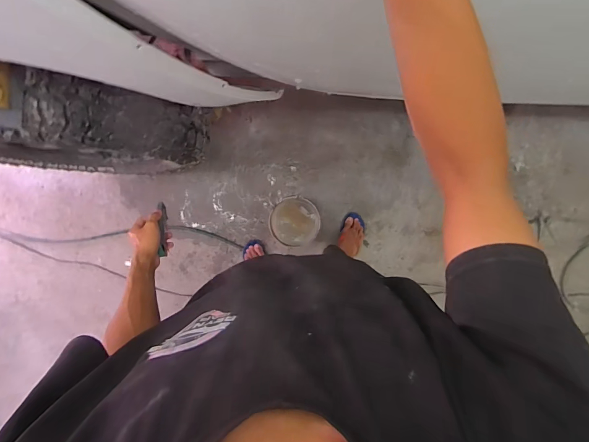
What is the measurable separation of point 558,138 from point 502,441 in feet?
5.772

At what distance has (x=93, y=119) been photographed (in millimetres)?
835

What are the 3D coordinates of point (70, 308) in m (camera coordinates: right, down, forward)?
(-1.041, 0.406, 1.622)

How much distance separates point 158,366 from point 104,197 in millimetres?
1573

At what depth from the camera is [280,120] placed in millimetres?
1568

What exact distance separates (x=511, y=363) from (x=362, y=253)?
4.457ft

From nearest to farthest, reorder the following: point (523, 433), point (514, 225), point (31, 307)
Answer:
1. point (523, 433)
2. point (514, 225)
3. point (31, 307)

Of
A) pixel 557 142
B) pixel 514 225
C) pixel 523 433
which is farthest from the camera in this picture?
pixel 557 142

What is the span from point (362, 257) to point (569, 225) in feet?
2.968

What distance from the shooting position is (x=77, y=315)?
163.5 centimetres

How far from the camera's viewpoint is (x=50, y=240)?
1657 millimetres

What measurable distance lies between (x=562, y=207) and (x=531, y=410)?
190.0cm

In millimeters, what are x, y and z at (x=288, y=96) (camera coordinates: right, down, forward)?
(-29, -548, 1534)

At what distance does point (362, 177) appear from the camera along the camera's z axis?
1581 mm

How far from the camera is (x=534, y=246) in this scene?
277mm

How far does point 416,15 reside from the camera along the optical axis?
0.291 m

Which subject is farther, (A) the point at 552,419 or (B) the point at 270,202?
(B) the point at 270,202

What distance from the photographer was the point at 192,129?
3.504 feet

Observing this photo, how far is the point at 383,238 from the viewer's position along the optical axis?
157.4 cm

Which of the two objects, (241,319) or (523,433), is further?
(241,319)

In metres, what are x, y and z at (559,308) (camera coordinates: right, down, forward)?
(0.198, 0.066, 0.261)

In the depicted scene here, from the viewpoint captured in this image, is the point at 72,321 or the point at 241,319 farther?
the point at 72,321

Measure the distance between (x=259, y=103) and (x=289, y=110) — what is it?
134 mm
